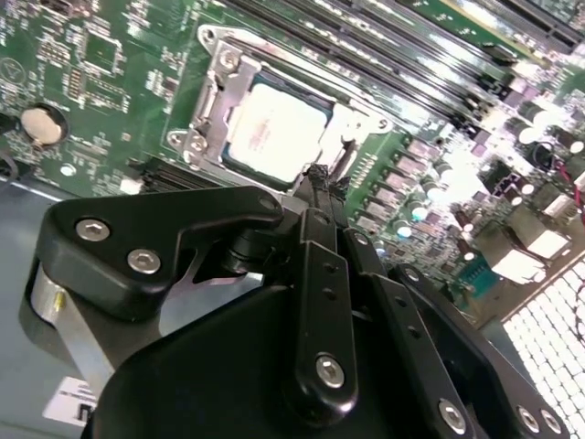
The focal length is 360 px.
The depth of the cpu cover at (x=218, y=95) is 6.9 inches.
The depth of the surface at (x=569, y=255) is 7.4 inches.
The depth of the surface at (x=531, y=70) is 5.9 inches.
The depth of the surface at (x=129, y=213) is 3.2 inches.
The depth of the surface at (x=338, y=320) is 3.0 inches.
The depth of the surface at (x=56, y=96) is 7.3 inches.
